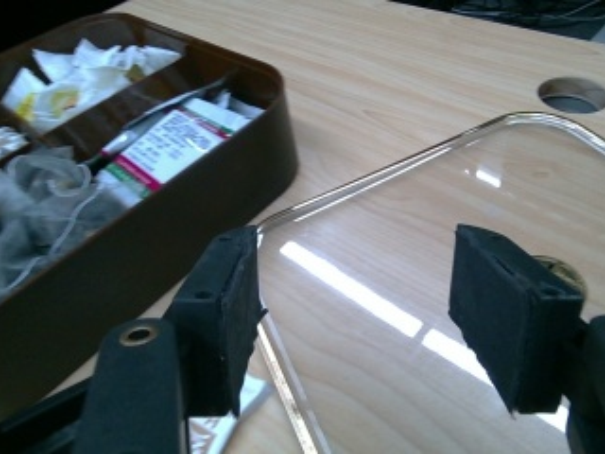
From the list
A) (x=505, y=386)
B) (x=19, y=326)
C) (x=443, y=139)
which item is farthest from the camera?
(x=443, y=139)

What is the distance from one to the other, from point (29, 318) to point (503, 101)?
0.330 meters

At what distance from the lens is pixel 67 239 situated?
210 millimetres

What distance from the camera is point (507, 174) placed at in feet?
0.851

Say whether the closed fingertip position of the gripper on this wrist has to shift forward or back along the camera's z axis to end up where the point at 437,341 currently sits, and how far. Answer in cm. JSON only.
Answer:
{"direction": "forward", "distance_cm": 8.6}

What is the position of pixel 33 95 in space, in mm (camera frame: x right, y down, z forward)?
(-210, -103, 328)

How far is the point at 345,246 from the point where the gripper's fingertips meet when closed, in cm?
13.2

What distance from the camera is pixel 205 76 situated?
0.327 metres

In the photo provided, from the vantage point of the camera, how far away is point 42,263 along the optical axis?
20.8 centimetres

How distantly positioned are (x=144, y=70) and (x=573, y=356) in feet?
1.151

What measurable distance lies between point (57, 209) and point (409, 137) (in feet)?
0.746

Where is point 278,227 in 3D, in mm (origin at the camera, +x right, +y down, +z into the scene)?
(-15, 1, 261)

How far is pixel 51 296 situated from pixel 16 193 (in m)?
0.082

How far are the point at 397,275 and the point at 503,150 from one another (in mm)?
126

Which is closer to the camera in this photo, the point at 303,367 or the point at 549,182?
the point at 303,367

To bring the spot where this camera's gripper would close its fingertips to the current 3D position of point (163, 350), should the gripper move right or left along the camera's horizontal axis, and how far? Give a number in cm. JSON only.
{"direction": "left", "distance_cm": 3.5}

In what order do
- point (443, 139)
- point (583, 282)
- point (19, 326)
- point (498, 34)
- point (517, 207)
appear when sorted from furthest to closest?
point (498, 34) > point (443, 139) > point (517, 207) > point (583, 282) > point (19, 326)

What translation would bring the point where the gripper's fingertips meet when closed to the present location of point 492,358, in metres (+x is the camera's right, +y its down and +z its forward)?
(0.024, 0.020, -0.031)

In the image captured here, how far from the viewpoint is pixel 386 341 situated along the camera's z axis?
0.202 m

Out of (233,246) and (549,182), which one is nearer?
(233,246)

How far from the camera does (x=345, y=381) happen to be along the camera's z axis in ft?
0.634

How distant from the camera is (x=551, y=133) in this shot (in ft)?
0.911

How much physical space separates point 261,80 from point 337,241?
0.404ft

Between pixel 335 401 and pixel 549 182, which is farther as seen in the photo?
pixel 549 182

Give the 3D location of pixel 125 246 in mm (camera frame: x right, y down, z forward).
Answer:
(-86, 10, 204)

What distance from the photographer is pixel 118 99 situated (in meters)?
0.297

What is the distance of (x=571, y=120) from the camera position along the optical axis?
0.281 meters
